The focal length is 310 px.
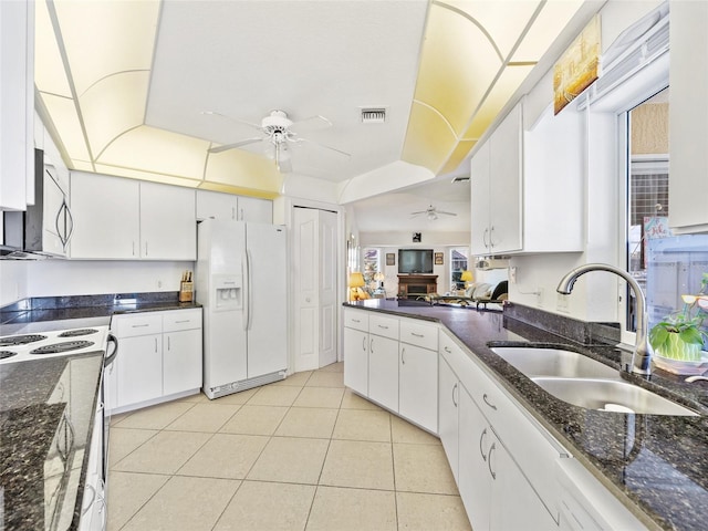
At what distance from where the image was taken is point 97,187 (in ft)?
9.54

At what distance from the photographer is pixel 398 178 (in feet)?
11.7

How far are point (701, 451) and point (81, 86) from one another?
116 inches

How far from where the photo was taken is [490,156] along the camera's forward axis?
2.15 metres

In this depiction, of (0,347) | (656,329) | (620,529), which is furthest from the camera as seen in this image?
(0,347)

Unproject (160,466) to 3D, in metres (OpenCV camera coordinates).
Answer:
(-1.26, 1.31, 2.05)

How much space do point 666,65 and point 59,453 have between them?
2329 millimetres

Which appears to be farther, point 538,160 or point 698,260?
point 538,160

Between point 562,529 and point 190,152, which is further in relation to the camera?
point 190,152

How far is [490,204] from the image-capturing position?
215cm

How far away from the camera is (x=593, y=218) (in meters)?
1.66

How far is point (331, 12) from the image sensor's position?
1.50 m

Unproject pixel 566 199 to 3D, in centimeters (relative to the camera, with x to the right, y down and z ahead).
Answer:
(116, -36, 171)

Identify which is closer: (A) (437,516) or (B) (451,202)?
(A) (437,516)

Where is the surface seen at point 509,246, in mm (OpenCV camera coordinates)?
(926, -115, 1875)

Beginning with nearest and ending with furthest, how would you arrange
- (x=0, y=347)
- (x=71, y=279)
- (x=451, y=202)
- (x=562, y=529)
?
(x=562, y=529) → (x=0, y=347) → (x=71, y=279) → (x=451, y=202)

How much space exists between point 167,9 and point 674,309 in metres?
2.64

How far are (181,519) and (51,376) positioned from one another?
1.03 m

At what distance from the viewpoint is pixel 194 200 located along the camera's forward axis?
340cm

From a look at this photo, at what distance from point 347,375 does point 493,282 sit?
675 cm

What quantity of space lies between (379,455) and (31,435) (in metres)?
1.93

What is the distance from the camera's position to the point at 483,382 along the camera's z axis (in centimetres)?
137

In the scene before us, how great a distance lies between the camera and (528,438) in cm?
94
